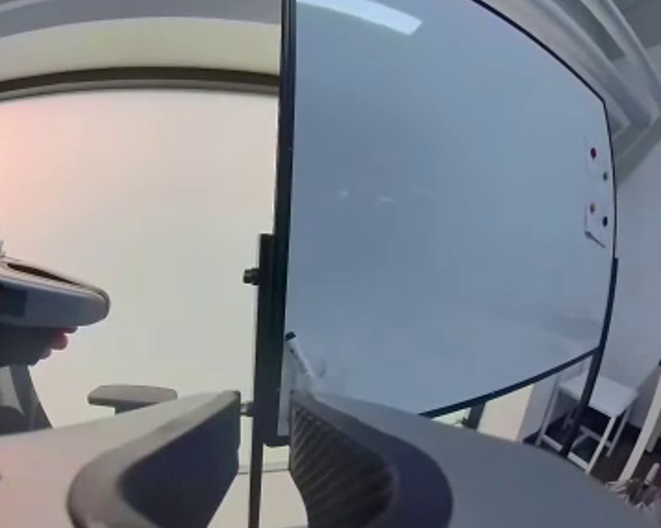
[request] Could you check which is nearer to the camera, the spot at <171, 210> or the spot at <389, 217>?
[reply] Pretty sure it's the spot at <389, 217>.
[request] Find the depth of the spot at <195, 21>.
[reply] Estimated at 59.2 centimetres.
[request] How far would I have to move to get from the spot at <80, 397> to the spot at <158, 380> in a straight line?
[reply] About 36.2 centimetres.
